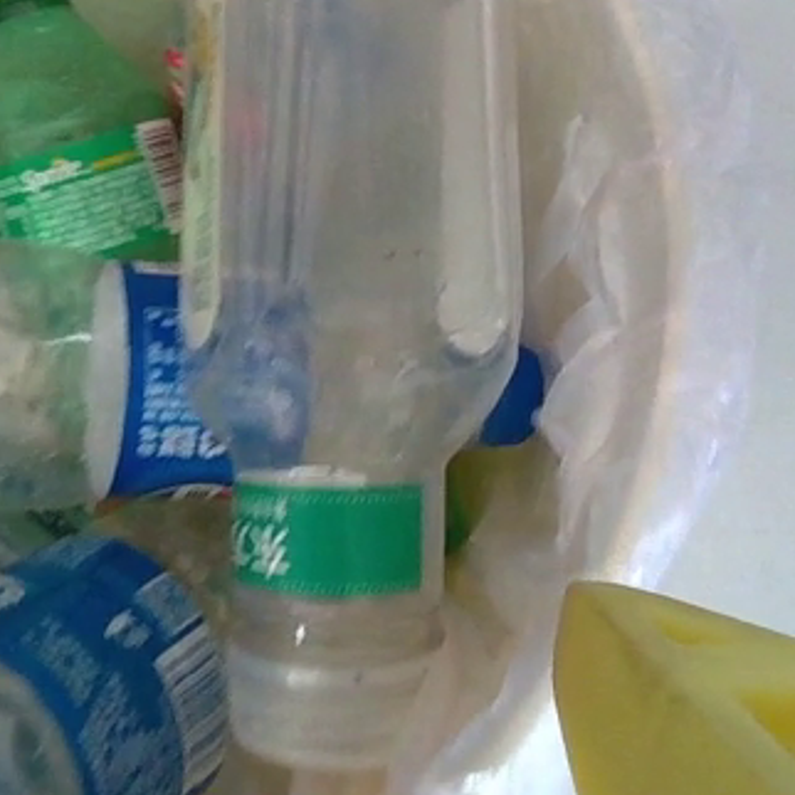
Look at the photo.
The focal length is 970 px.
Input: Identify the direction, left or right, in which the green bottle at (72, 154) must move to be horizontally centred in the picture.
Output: right
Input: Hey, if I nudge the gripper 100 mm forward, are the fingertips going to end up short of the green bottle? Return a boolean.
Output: true
